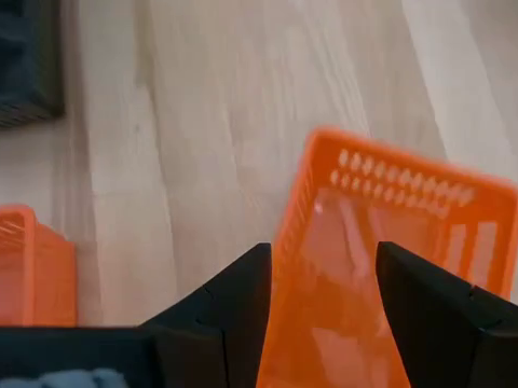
Q: How far ahead, along the approach direction, is the black basket at <1, 32> from the gripper fingers? Measure in centimetres. Spell it out.
A: Seventeen centimetres.
Q: Find the gripper displacement, left-right and up-down in the camera view, that aligns it with the orange basket at <9, 259>. Measure in centimetres. Spell it out.
A: Eighteen centimetres left and five centimetres down.
Q: What forward advance puts the fingertips level with the orange basket at <9, 259>? Measure in centimetres. Spell it out.
A: Nine centimetres.
Q: Identify whether the black basket at <1, 32> is left or right of the gripper in the image.
A: Left.
Q: In the image seen by the wrist camera, must the arm shift upward or downward to aim at the black basket at <1, 32>?
A: Up.
